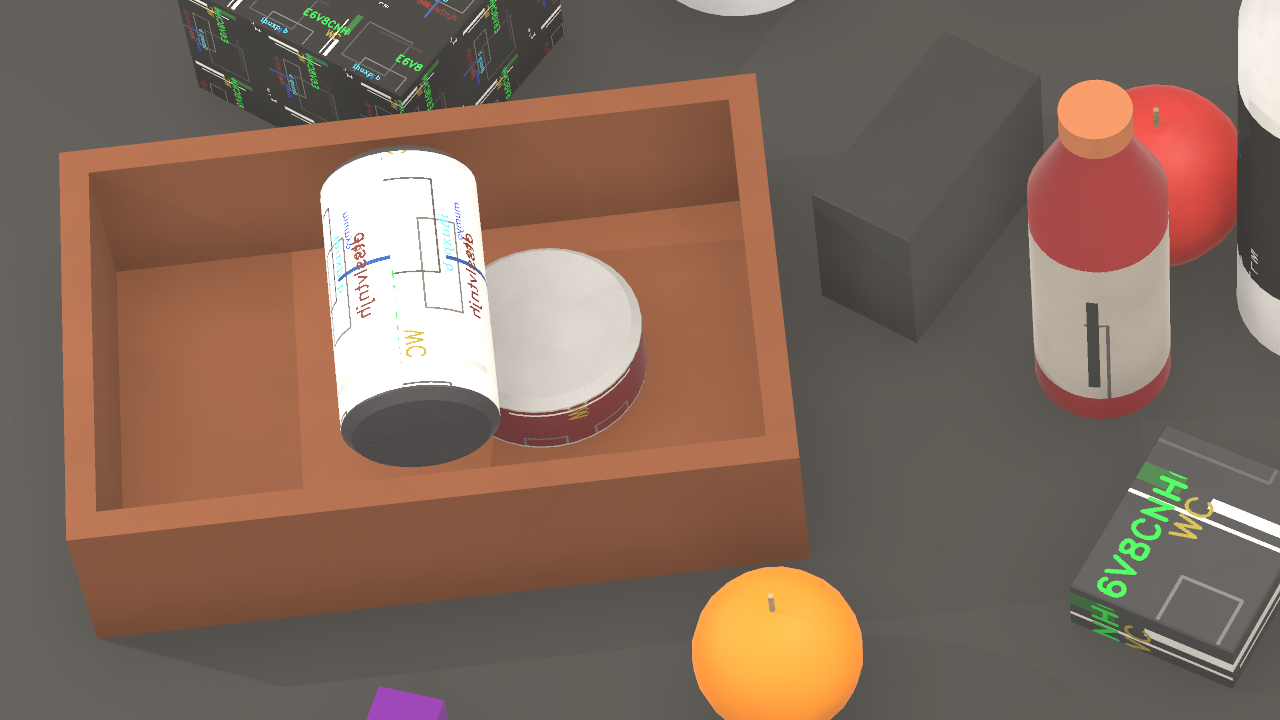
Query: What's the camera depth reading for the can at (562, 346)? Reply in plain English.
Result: The can at (562, 346) sits 2.28 metres from the camera.
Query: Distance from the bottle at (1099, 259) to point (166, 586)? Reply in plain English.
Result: The real-world distance between point (166, 586) and the bottle at (1099, 259) is approximately 0.41 metres.
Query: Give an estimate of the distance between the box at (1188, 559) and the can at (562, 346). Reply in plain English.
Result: The distance from the box at (1188, 559) to the can at (562, 346) is 0.28 metres.
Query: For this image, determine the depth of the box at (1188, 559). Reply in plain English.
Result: From the lens, the box at (1188, 559) is about 2.20 metres away.
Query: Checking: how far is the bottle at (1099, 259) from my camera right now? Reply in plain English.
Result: The bottle at (1099, 259) has a depth from the camera of 2.19 metres.
